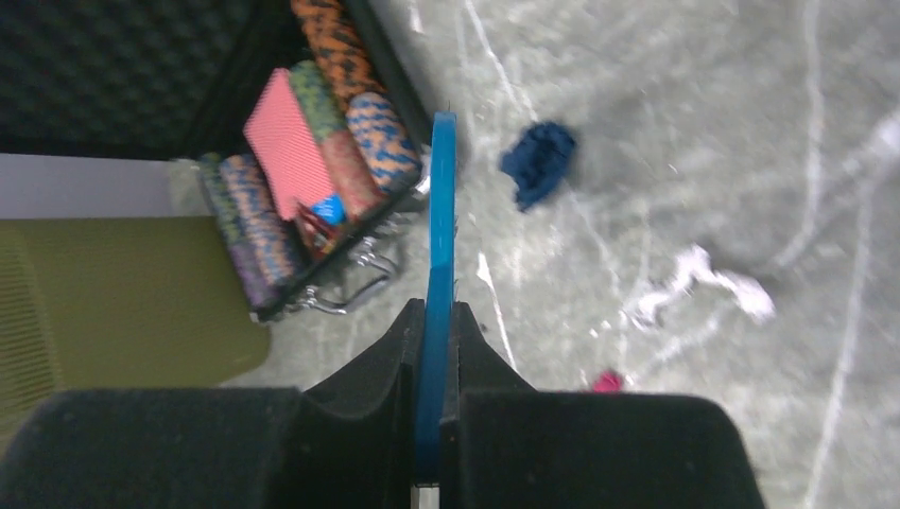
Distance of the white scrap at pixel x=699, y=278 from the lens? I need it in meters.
approximately 0.257 meters
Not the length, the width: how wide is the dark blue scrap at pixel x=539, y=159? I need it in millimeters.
approximately 47 millimeters
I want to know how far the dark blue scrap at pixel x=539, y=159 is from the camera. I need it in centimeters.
approximately 28.7 centimeters
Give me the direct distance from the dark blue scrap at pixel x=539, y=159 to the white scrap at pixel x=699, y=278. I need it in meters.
approximately 0.116 meters
